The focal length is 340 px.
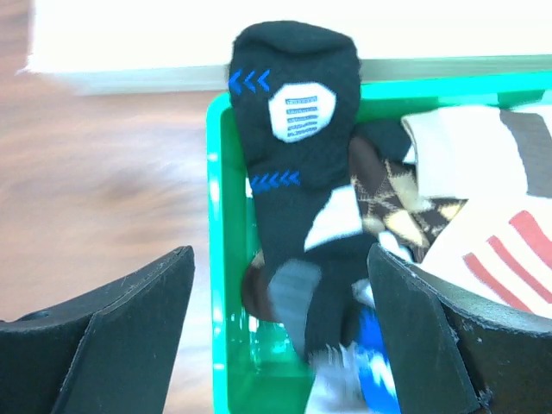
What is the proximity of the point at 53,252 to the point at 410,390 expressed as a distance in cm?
34.4

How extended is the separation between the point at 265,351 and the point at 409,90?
0.241 meters

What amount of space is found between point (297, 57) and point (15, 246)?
1.060 feet

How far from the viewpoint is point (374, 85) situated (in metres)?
0.242

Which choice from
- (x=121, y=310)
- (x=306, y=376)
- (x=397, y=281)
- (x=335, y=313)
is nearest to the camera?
(x=121, y=310)

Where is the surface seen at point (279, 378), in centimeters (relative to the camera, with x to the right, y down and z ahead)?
(-0.3, 14.3, 29.0)

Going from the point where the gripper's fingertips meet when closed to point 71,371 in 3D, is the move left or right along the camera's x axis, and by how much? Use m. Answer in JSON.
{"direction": "left", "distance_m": 0.039}

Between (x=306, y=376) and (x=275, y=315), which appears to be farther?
(x=306, y=376)

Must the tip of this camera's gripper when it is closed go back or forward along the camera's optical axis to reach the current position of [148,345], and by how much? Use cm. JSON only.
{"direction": "back", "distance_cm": 5.0}

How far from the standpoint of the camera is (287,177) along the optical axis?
26.3 centimetres

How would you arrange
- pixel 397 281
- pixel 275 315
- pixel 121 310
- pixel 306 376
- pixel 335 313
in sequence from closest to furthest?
pixel 121 310
pixel 397 281
pixel 335 313
pixel 275 315
pixel 306 376

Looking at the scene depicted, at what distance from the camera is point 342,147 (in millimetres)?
262

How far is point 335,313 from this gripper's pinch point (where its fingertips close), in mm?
98

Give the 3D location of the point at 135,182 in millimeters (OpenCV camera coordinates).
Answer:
(-137, -28, 314)

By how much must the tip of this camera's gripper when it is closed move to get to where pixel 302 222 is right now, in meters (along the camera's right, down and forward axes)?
(0.016, -0.010, 0.110)

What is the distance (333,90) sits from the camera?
22.4 cm

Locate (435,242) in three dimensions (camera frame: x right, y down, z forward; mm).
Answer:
(109, 22, 243)

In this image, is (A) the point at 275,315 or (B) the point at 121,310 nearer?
(B) the point at 121,310

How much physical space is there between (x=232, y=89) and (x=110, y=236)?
189mm

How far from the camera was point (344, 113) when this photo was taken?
0.240 metres

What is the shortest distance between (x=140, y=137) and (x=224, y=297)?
0.173 m

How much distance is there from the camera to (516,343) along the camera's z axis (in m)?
0.054

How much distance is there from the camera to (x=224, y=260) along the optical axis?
9.77 inches

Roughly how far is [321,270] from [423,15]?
0.233 metres

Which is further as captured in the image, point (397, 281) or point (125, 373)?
point (397, 281)

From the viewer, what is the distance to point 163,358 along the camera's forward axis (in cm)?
11.1

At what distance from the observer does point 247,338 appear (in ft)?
0.960
